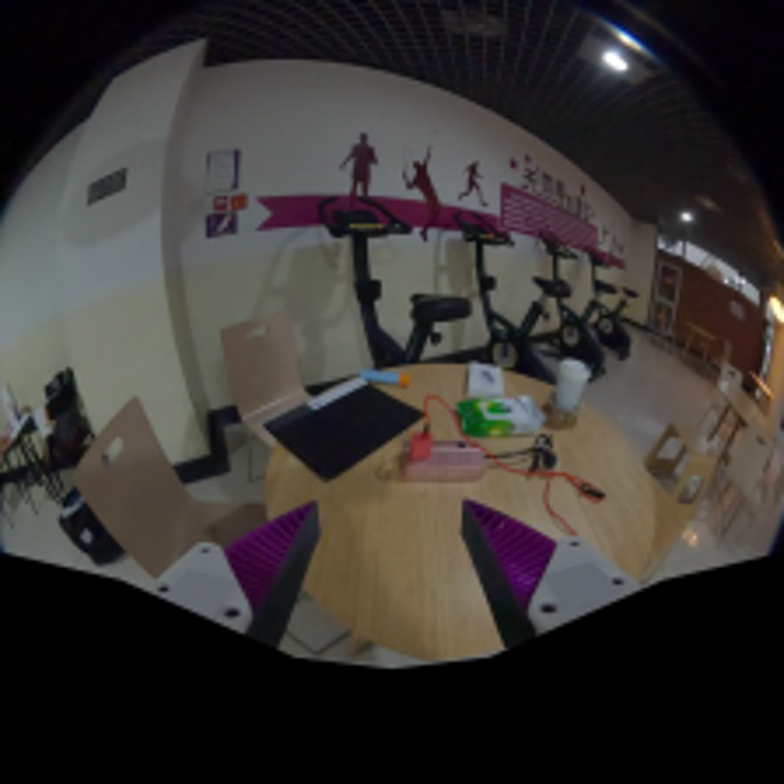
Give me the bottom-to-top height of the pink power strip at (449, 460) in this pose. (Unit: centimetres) 3.5 cm
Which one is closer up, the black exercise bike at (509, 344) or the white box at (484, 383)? the white box
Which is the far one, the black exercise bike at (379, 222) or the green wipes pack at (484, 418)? the black exercise bike
